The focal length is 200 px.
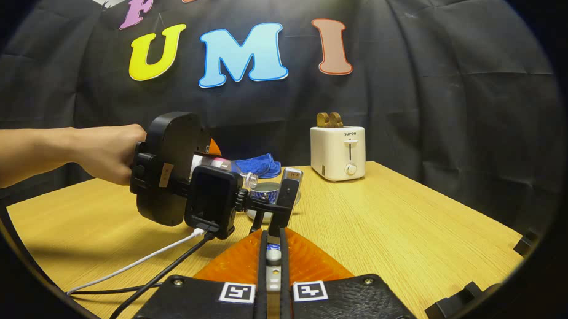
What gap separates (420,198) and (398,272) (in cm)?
25.6

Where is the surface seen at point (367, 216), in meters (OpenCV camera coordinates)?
(0.153, 0.120, 0.323)

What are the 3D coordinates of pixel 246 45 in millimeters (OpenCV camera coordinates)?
(-149, -526, 667)

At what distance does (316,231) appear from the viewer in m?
0.296

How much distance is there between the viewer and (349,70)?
71.7cm

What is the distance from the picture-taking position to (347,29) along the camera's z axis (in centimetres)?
67.4

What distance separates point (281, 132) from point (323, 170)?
266mm

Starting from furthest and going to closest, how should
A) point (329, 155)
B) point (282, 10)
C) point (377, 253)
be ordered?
point (282, 10) > point (329, 155) > point (377, 253)

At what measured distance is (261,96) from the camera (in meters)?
0.713

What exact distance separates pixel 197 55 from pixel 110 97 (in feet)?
1.638

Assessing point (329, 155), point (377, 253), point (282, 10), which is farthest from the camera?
point (282, 10)

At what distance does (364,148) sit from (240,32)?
717mm

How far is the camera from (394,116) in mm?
699

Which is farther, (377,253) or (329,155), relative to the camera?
(329,155)

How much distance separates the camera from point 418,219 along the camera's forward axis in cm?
27.4

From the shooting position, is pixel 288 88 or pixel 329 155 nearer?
pixel 329 155

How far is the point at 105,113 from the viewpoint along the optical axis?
0.632m

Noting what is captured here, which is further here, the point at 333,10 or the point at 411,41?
the point at 333,10

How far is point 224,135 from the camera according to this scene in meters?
0.740

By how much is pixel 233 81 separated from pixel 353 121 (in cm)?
51.6

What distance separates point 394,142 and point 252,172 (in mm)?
577

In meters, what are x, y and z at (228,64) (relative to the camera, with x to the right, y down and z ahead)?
(-0.216, -0.430, 0.676)

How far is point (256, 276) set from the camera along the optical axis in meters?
0.083
